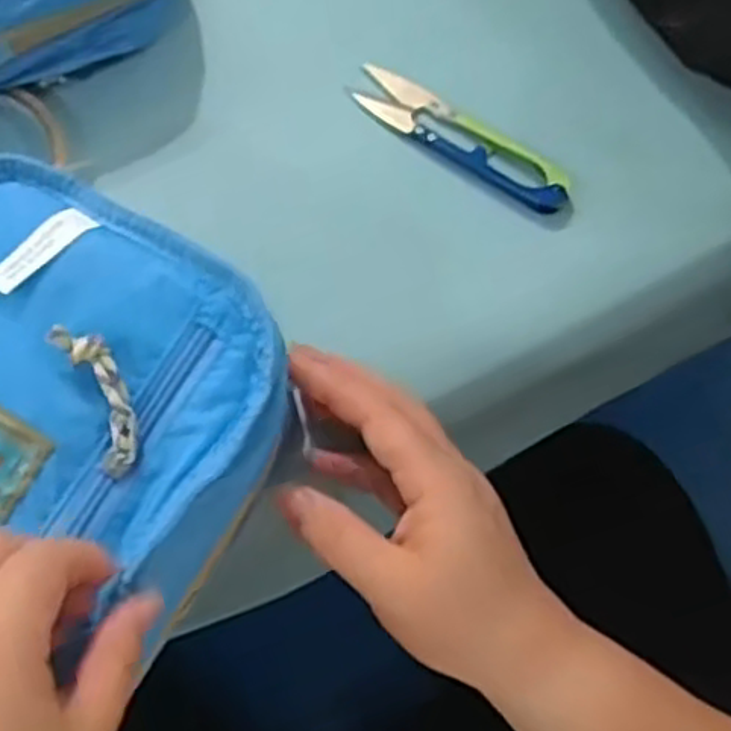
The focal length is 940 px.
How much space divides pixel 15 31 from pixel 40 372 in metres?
0.178

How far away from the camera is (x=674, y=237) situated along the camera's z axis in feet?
1.521

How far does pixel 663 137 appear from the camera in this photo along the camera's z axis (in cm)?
47.0

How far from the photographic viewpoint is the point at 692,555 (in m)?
0.688

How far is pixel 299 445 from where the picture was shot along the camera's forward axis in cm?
41.7

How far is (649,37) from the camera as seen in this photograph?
48.3cm

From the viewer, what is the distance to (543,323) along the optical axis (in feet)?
1.561

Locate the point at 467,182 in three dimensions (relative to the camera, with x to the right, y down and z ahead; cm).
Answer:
(4.7, -8.7, 46.6)

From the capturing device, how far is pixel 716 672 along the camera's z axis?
0.681 meters

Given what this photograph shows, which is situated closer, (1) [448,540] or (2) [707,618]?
(1) [448,540]

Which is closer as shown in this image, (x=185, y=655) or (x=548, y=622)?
(x=548, y=622)

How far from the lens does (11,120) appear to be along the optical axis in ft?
1.511

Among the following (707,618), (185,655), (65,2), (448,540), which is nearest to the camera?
(448,540)

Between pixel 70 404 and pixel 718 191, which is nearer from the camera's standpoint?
pixel 70 404

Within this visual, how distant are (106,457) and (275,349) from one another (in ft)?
0.248

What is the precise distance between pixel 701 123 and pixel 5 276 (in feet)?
1.079

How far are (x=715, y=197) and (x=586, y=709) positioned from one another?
0.248m

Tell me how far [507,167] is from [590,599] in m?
0.374

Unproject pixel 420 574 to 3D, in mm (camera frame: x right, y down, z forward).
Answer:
(19, 77, 348)

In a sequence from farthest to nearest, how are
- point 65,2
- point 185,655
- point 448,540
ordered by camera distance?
1. point 185,655
2. point 65,2
3. point 448,540

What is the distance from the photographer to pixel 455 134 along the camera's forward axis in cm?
47.2

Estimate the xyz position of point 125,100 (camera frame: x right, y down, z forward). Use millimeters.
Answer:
(-122, -133, 473)

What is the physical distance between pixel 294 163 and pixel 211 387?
16.0 centimetres
